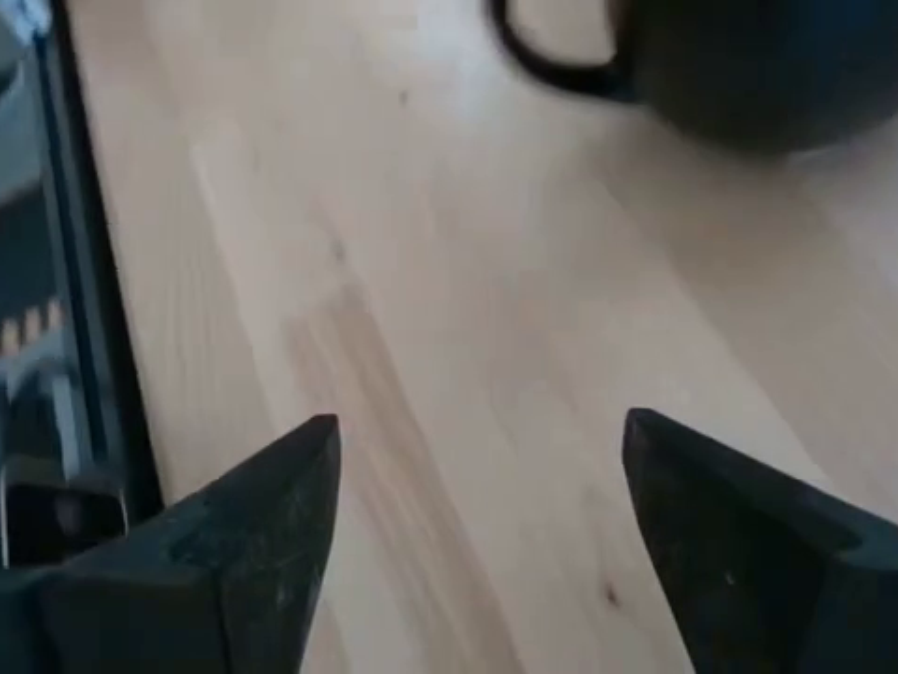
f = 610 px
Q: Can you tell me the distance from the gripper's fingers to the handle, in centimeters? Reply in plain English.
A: The handle is 17.3 cm away.
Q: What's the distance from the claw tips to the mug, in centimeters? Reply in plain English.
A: The gap is 12.0 cm.
